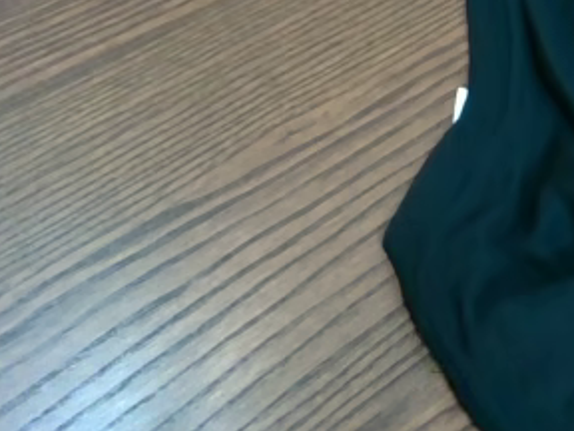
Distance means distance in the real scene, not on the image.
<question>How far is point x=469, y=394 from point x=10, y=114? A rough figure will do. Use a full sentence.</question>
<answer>The straight-line distance between point x=469, y=394 and point x=10, y=114 is 9 inches.</answer>
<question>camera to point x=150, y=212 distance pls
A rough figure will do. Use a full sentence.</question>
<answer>From the lens, point x=150, y=212 is about 11 inches away.</answer>
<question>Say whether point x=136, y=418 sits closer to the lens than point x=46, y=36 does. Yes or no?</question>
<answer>Yes.</answer>
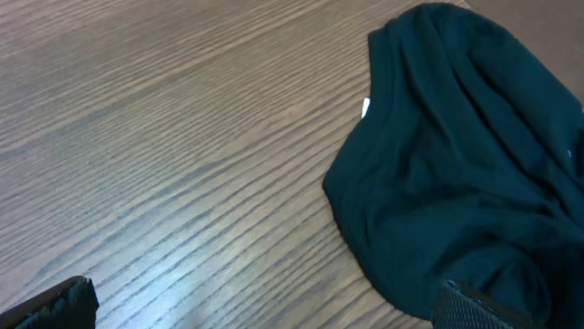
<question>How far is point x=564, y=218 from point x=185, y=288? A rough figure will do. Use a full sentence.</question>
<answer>The straight-line distance between point x=564, y=218 and point x=185, y=288 is 11 inches.</answer>
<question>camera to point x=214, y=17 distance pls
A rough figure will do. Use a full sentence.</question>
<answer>From the lens, point x=214, y=17 is about 13 inches away.</answer>
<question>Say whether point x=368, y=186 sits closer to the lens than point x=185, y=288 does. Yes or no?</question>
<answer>No.</answer>
